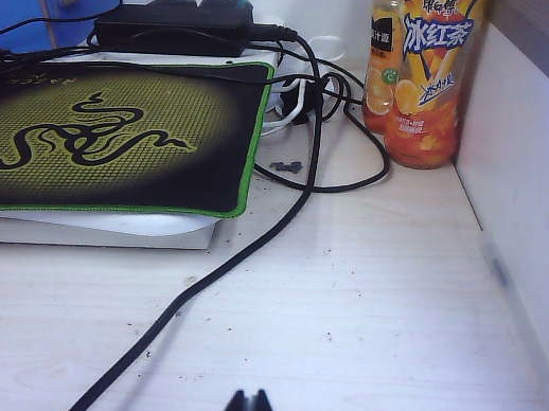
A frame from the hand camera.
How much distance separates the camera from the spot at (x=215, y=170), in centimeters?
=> 31.7 centimeters.
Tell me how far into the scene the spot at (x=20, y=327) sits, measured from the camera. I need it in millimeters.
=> 296 millimeters.
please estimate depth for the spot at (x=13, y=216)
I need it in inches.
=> 11.7 inches.
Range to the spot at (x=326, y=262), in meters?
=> 0.337 meters.
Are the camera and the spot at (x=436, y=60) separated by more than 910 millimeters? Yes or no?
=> No.
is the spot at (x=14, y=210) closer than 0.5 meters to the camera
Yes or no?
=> Yes.
